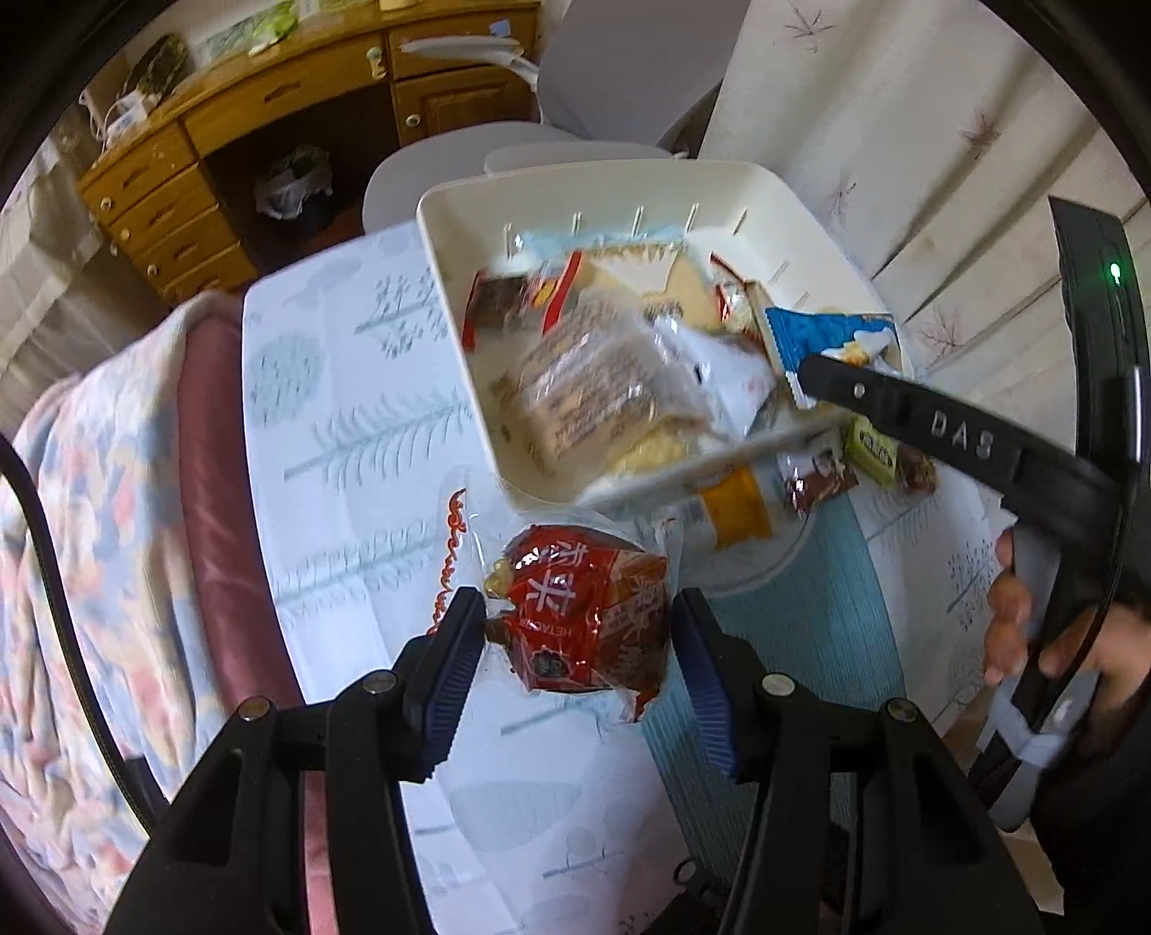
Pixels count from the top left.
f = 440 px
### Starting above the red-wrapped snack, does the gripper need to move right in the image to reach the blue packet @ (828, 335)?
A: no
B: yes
B

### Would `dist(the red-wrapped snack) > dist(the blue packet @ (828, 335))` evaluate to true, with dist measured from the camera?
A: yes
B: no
B

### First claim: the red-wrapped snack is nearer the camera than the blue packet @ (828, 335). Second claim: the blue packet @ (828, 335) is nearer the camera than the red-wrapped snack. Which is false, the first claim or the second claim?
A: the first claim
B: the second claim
B

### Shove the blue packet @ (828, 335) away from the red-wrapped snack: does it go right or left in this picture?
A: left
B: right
B

